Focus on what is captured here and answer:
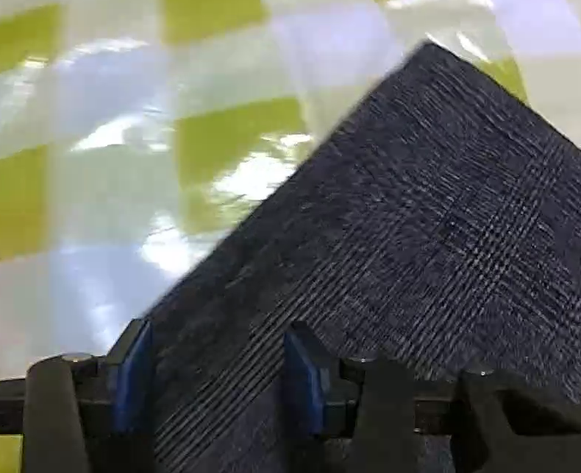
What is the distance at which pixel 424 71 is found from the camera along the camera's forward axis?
0.232 m

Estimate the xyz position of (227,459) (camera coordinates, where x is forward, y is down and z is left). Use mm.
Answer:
(156, 68, 17)

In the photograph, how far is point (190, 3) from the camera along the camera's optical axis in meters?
0.264

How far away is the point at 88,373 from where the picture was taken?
99mm

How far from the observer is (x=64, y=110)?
0.229m

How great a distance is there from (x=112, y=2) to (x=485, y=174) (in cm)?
20.7

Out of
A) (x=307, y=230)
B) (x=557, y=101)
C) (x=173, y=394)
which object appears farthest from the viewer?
(x=557, y=101)

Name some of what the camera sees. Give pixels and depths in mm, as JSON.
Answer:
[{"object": "cover", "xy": [79, 76], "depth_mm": 239}]

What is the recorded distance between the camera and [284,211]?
201mm

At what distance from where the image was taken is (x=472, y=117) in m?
0.219

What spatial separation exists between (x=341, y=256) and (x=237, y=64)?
10.8 centimetres

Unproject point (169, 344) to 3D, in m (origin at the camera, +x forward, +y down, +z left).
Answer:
(0.176, 0.036, 0.039)

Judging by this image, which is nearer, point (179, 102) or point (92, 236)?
point (92, 236)

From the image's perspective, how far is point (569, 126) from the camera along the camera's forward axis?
0.221m

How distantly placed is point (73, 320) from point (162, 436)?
5.5cm

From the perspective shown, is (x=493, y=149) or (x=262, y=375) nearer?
(x=262, y=375)

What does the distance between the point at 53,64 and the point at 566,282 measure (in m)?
0.249

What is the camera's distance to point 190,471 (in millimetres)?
154
